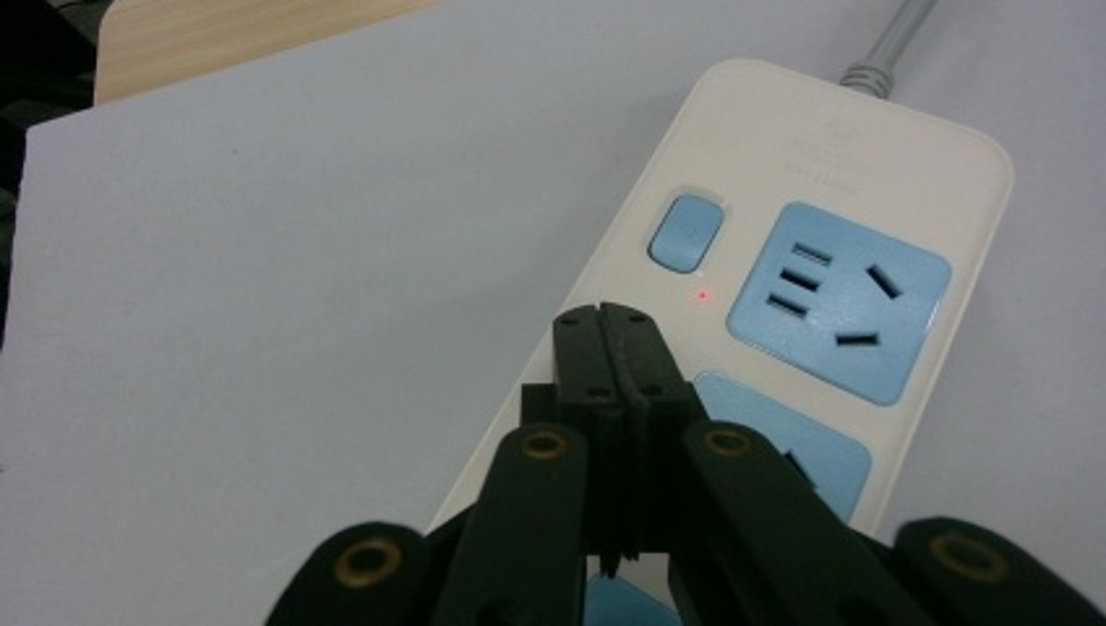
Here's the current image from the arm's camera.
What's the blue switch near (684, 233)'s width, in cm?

1.1

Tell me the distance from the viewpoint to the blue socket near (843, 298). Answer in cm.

11.1

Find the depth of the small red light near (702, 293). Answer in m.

0.115

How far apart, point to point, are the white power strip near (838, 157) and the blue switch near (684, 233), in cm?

3.8

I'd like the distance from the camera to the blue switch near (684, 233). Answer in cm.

12.0

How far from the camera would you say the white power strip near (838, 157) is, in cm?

12.2

